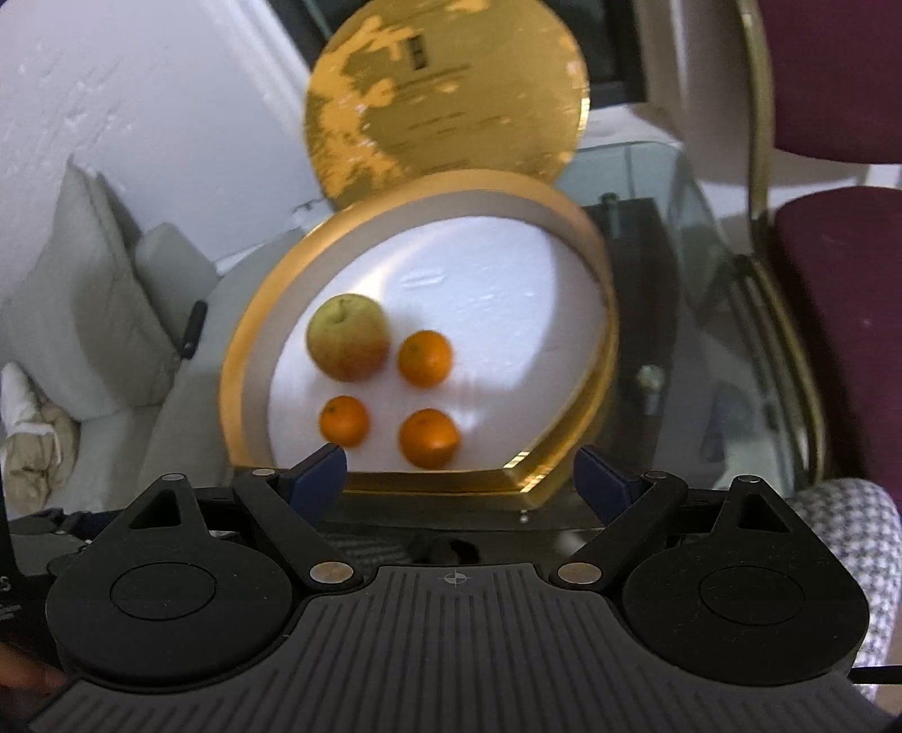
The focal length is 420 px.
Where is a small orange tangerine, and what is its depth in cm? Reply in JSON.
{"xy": [343, 418], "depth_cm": 33.0}
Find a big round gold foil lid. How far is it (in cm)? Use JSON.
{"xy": [421, 87], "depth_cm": 43.0}
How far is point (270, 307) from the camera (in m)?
0.442
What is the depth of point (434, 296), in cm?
41.9
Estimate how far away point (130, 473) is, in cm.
60.3
